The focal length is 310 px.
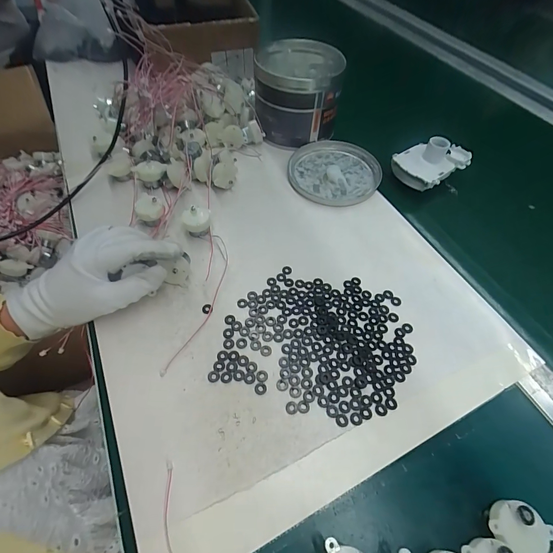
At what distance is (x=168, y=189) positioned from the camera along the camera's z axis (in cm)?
41.8

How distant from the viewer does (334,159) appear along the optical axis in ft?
1.551

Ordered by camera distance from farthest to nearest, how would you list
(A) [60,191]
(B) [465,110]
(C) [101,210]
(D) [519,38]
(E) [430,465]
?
(D) [519,38] → (B) [465,110] → (A) [60,191] → (C) [101,210] → (E) [430,465]

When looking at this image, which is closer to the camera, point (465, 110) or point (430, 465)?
point (430, 465)

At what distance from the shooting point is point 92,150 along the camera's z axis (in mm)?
447

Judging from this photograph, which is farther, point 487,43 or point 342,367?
point 487,43

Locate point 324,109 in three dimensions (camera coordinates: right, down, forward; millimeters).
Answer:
(68, -235, 443)

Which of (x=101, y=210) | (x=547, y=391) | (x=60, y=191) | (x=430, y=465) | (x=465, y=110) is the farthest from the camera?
(x=465, y=110)

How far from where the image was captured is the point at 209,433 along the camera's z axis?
10.19 inches

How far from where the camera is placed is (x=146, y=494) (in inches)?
9.24

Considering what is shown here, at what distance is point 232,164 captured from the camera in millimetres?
435

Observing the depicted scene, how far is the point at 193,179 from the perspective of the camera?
42.4cm

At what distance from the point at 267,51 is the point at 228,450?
1.691ft

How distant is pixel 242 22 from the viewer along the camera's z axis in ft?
1.619

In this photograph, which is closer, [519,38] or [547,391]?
[547,391]

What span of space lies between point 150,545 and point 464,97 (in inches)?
37.10

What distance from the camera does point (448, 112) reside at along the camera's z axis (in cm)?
75.8

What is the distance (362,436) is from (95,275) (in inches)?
10.86

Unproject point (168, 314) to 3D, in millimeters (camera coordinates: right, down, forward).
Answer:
(-109, 38, 317)

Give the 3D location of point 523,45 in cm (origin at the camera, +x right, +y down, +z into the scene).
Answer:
(88.9, -83.1, 113.1)

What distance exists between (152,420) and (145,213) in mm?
227

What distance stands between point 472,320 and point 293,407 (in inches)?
8.19

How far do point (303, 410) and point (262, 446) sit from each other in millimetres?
45
